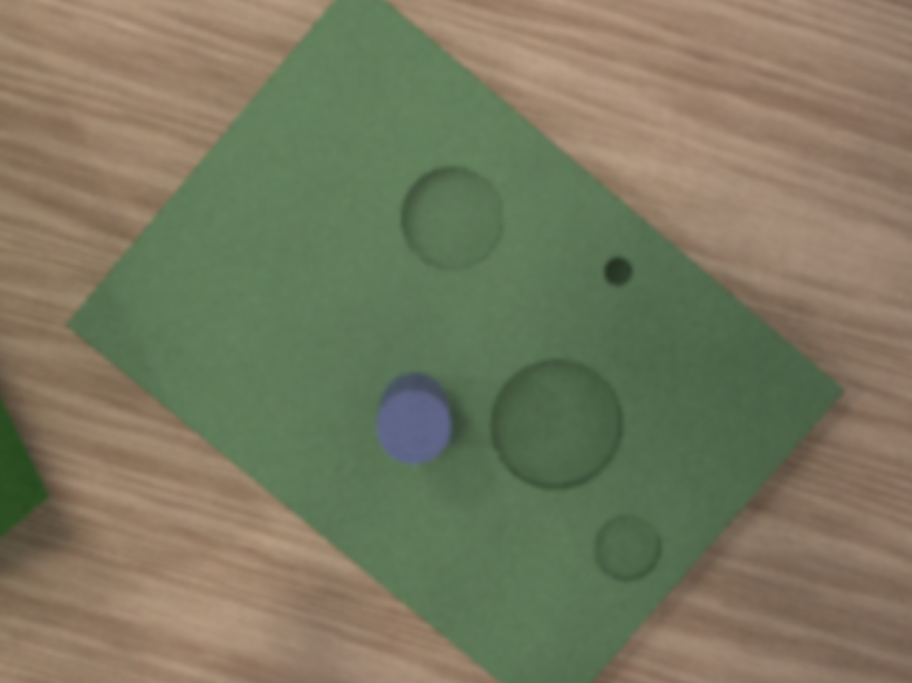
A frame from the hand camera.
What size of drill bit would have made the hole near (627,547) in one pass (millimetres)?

14 mm

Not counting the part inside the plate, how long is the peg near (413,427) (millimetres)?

25 mm

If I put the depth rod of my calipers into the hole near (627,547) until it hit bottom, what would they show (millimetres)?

3 mm

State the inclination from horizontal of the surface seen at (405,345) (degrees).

0°

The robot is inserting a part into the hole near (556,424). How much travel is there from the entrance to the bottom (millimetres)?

6 mm

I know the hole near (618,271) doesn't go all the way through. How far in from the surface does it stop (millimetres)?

7 mm

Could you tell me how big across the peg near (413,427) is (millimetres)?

14 mm

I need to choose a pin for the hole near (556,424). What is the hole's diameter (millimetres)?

27 mm

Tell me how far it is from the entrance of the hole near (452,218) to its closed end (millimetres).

4 mm

